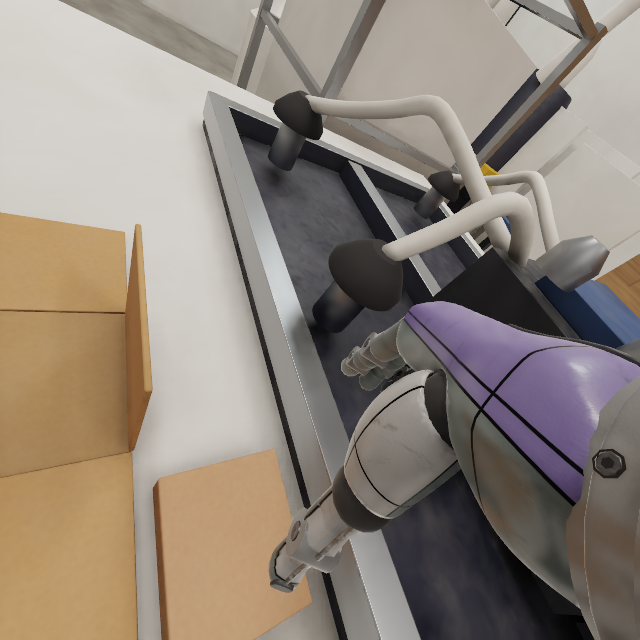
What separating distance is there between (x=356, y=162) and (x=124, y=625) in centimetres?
99.2

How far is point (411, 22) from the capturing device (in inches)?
45.14

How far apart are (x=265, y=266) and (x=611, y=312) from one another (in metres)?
0.463

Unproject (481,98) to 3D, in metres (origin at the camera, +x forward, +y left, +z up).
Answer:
(1.505, -0.799, 1.095)

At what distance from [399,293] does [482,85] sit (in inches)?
65.26

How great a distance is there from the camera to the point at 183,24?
10.929ft

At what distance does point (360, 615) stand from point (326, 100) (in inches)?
28.60

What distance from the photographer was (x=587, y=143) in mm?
2604

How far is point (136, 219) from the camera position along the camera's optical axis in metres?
0.455

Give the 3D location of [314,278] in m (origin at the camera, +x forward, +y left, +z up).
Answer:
(0.548, 0.010, 0.075)

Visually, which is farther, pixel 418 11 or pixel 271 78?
pixel 271 78

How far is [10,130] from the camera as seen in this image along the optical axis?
433 mm

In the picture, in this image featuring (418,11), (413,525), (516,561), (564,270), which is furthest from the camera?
(418,11)

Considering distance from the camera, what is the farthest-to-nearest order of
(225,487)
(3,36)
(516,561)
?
(3,36)
(516,561)
(225,487)

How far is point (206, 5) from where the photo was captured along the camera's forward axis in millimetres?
3268

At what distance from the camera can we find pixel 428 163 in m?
1.622

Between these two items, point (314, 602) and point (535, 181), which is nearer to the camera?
point (314, 602)

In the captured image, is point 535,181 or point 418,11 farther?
point 418,11

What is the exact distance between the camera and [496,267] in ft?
1.329

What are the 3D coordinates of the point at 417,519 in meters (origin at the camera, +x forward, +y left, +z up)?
(0.372, -0.119, -0.244)

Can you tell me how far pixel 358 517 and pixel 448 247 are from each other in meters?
1.053

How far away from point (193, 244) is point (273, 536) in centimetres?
41.0

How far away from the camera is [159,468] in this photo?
0.293 metres
